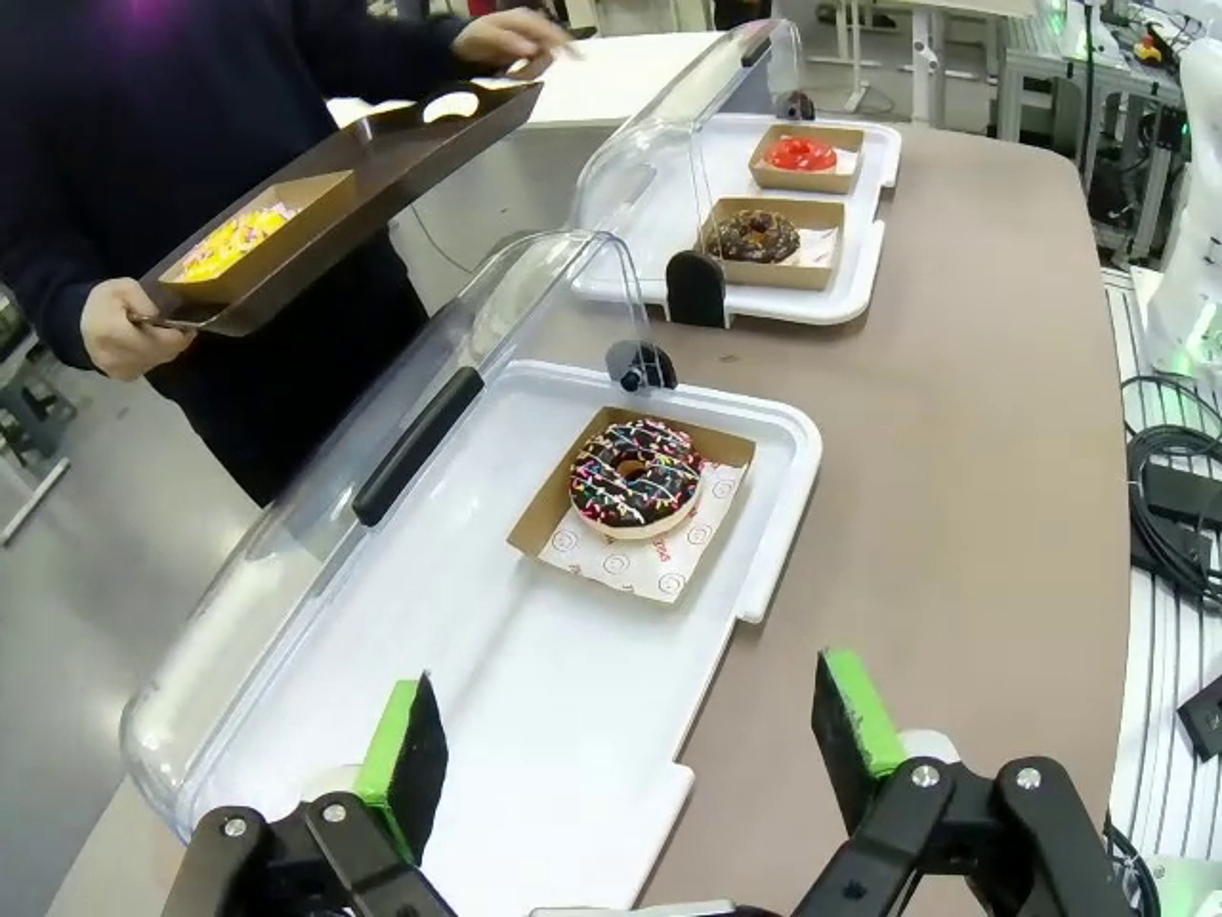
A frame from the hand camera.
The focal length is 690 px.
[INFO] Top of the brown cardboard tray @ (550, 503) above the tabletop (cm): 4.0
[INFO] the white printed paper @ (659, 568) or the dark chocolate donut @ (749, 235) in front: white printed paper
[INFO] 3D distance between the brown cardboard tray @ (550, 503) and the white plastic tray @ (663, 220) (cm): 42.2
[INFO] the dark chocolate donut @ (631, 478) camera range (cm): 47.7
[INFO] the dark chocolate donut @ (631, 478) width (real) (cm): 8.9
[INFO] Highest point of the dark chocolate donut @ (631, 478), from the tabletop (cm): 4.6
